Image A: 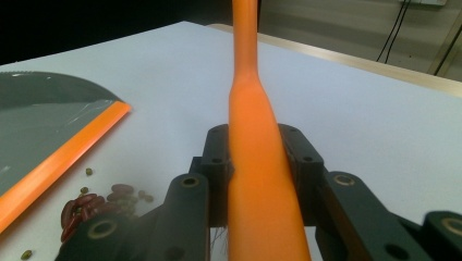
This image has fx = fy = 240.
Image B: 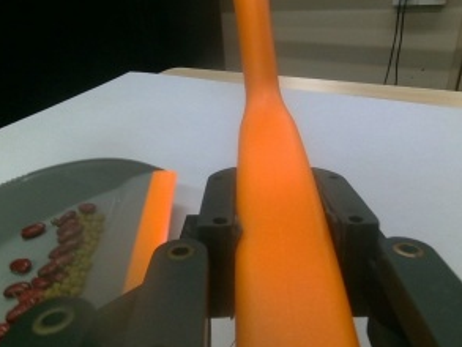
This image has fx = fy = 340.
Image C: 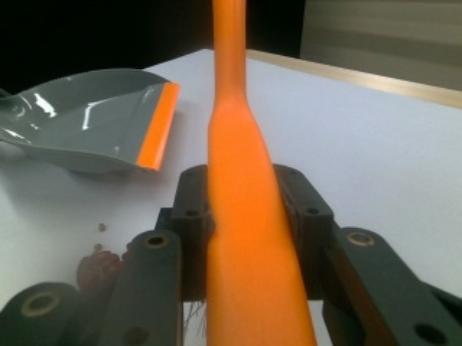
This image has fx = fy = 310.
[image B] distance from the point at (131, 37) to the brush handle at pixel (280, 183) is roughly one thousand one hundred ninety-eight millimetres
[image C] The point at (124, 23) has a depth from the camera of eight hundred fifty-five millimetres.
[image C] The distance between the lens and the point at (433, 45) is one thousand two hundred four millimetres.
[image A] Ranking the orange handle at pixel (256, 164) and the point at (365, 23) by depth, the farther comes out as the point at (365, 23).
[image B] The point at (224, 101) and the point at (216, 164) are one hundred forty-seven millimetres apart.
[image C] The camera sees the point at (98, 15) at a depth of eight hundred one millimetres.
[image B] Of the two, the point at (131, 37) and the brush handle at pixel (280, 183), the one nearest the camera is the brush handle at pixel (280, 183).
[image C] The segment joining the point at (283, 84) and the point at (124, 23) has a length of six hundred forty-six millimetres.
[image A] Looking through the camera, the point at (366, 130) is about two hundred twenty-one millimetres away.
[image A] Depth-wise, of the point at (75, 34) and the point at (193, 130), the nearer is the point at (193, 130).
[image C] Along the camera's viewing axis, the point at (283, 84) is four hundred seventeen millimetres out.
